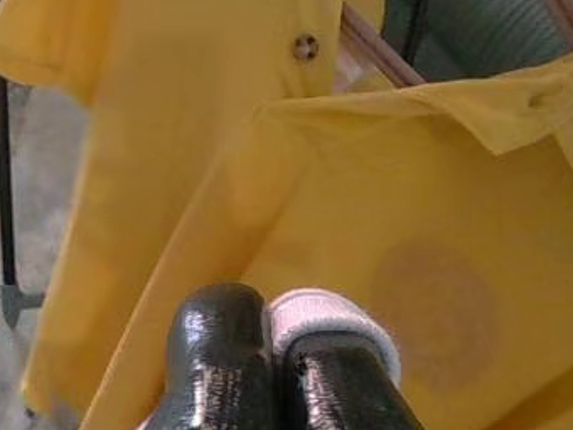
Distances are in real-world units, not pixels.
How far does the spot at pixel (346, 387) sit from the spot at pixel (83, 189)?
42.9 centimeters.
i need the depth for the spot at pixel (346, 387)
7.0 centimeters.
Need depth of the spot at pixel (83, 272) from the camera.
50.5 centimeters.
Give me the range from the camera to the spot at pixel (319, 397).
7.0 centimeters.
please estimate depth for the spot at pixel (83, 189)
47.2 centimeters.
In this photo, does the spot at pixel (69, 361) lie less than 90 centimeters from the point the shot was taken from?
Yes.
